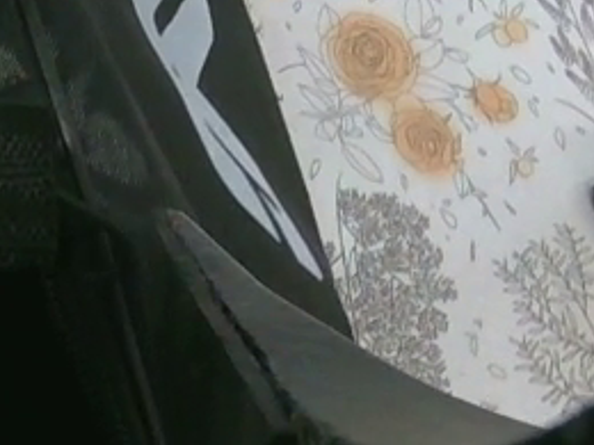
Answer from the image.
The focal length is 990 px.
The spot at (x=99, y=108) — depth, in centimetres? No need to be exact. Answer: 16
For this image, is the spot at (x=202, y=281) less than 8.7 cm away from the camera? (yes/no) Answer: No.
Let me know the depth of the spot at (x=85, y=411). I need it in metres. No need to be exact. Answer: 0.14
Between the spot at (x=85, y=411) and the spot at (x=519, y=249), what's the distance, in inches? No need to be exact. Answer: 12
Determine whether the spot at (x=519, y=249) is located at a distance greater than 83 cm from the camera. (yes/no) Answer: No.
